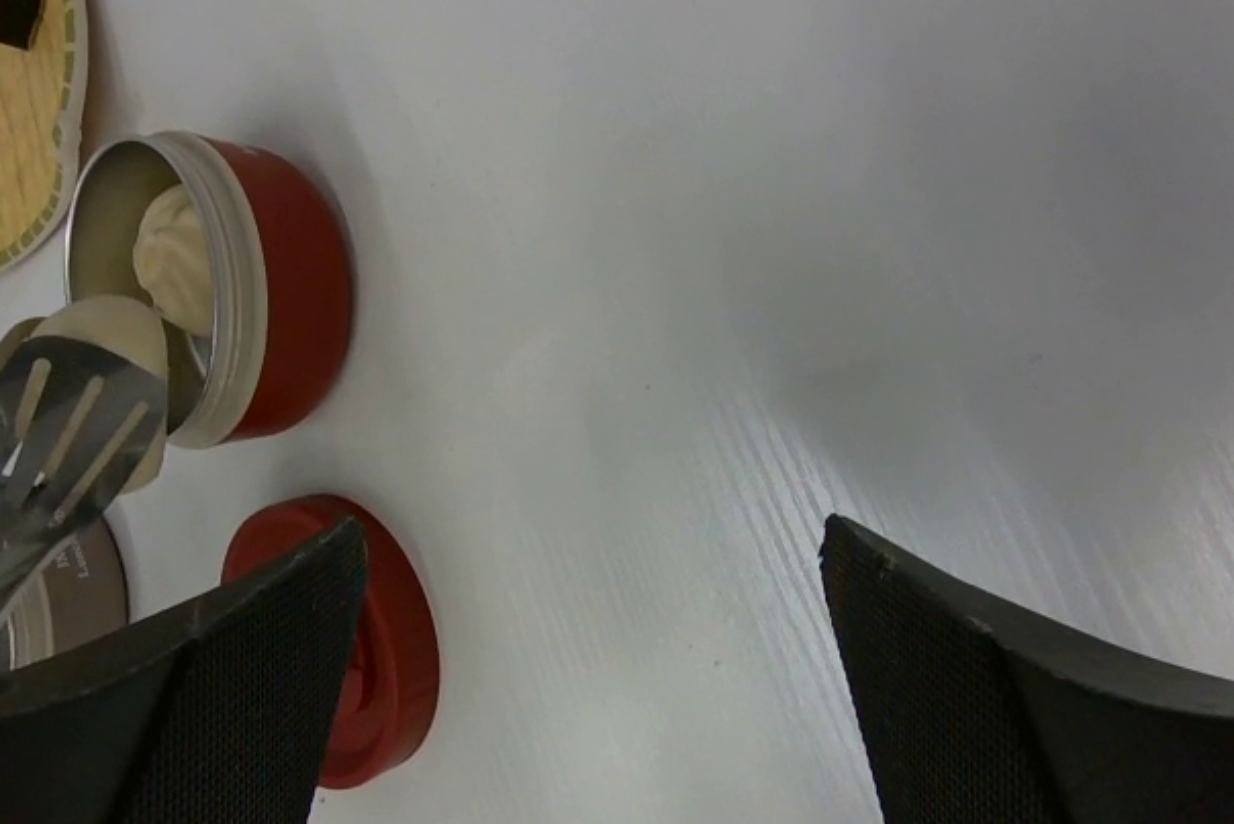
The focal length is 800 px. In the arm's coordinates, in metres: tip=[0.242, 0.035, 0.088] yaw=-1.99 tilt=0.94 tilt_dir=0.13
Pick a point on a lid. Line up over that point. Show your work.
Lid: pixel (391, 681)
Spot straight below the gripper: (765, 474)
Gap right in the image: about -0.135 m
Gap up in the image: about -0.086 m
Image right, in the arm's axes = (cos(yaw), sin(yaw)) = (cos(-1.99), sin(-1.99)) = (-0.407, -0.913)
Image up, in the arm's axes = (-sin(yaw), cos(yaw)) = (0.913, -0.407)
Move = gap right * image right + gap up * image up = -0.135 * (-0.407, -0.913) + (-0.086) * (0.913, -0.407) = (-0.024, 0.158) m
Goal = tip + move = (0.242, 0.035) + (-0.024, 0.158) = (0.218, 0.193) m
Distance to move = sqrt((-0.024)^2 + 0.158^2) = 0.160 m
Lined up already (within 0.02 m)? 0.160 >= 0.02, so no
